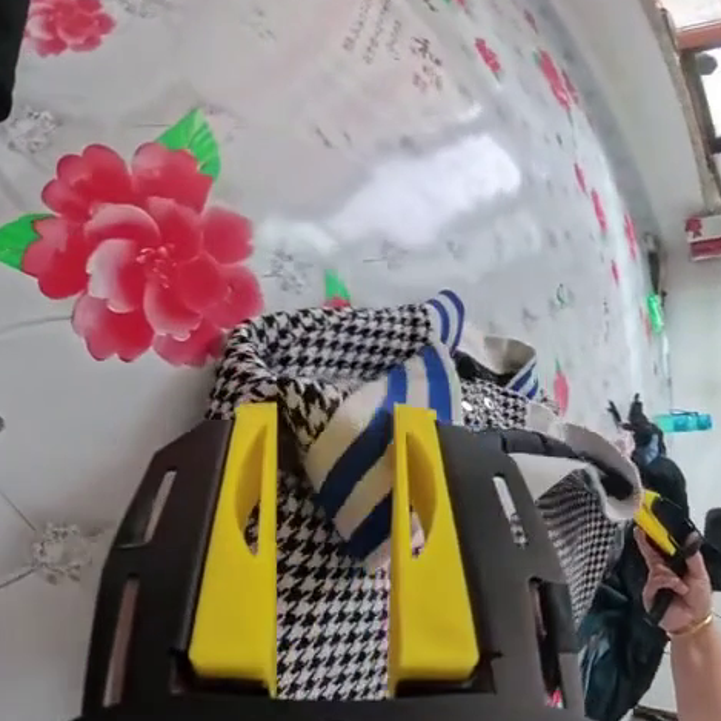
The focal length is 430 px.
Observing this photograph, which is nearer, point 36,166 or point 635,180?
point 36,166

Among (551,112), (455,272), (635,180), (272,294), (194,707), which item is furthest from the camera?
(635,180)

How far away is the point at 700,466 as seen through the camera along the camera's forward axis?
1535 millimetres

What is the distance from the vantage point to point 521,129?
67.0cm

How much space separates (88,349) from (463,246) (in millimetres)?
378

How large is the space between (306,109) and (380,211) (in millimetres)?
103

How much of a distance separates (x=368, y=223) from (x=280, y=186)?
0.281 feet

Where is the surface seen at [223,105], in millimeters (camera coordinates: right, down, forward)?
(-89, -173, 257)

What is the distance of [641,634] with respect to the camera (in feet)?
2.523

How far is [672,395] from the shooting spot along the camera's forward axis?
1.722 m

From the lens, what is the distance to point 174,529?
0.077 metres

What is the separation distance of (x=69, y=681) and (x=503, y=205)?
2.121ft

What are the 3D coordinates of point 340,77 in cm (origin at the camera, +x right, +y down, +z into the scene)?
(-1.6, -25.3, 34.5)

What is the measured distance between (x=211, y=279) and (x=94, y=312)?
71mm

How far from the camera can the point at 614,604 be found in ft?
2.607

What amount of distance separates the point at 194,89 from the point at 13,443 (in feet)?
0.769

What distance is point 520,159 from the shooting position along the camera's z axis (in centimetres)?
63.8

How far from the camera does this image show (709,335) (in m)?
1.669

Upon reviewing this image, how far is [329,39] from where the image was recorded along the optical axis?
0.341m

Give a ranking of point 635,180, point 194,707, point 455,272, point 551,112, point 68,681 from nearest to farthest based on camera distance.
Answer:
point 194,707, point 68,681, point 455,272, point 551,112, point 635,180

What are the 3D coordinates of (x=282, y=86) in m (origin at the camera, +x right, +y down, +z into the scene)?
(-0.057, -0.210, 0.295)

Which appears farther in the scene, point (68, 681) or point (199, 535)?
point (68, 681)

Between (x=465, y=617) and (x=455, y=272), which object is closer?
(x=465, y=617)
